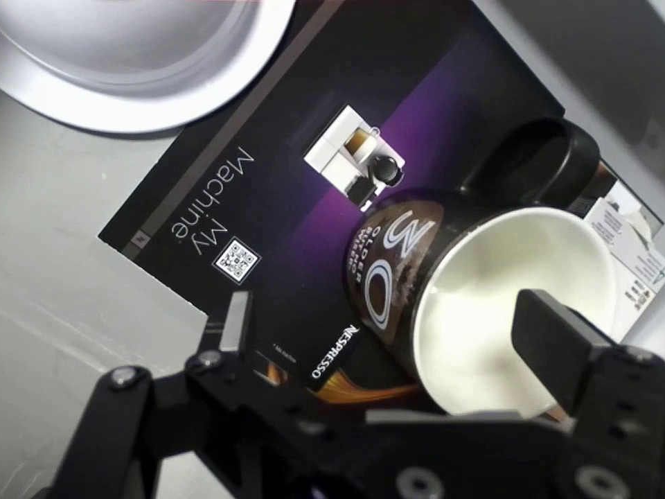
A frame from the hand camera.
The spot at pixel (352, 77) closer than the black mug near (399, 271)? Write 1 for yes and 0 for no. 0
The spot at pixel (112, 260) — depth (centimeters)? 23.0 cm or so.
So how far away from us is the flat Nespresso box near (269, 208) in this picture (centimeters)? It's about 24.4 cm away.
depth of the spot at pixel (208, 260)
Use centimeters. Depth: 24.2 cm.
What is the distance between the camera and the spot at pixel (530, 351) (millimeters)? Roughly 155 mm from the viewpoint.
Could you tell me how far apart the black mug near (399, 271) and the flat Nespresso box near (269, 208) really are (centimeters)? About 8.1 cm, straight-line.
